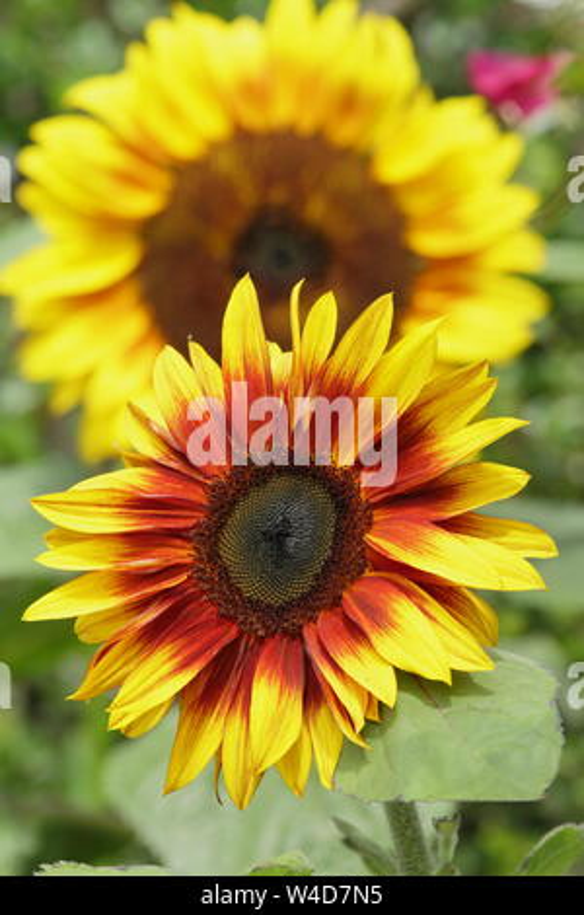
* **the sunflower at x=287, y=551 real width:** 11.5cm
* **the green leaf at x=220, y=822 distance from viewpoint:** 71.2cm
* **camera range to the plant stem at x=407, y=840:** 54.2cm
* **the sunflower at x=287, y=551 range from camera:** 51.2cm
